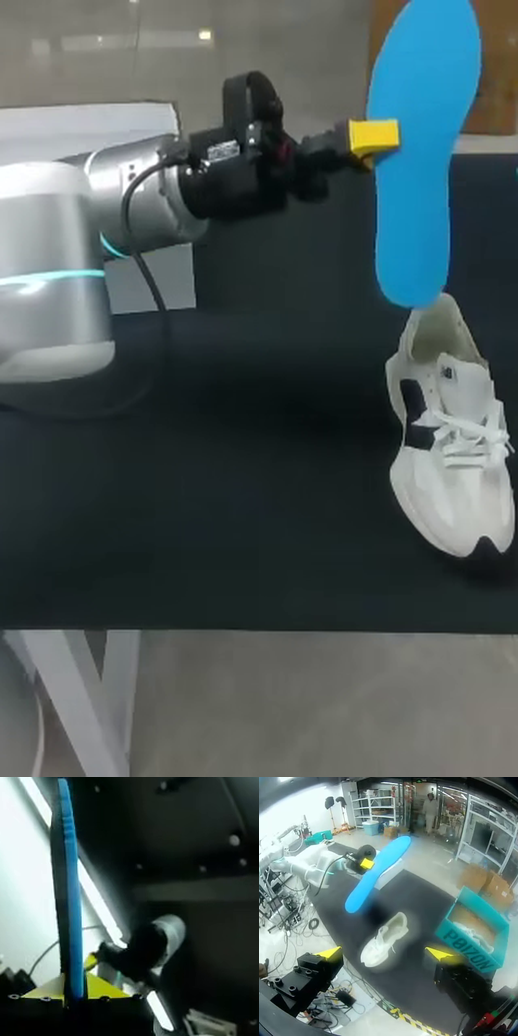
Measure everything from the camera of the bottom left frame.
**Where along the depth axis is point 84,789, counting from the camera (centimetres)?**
306.4 centimetres

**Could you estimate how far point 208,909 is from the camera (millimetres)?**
2948 millimetres

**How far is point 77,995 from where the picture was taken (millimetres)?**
94 millimetres

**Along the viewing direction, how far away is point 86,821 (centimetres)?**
313.8 centimetres

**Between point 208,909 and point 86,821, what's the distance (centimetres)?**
210.7 centimetres

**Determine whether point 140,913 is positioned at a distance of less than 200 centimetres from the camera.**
no

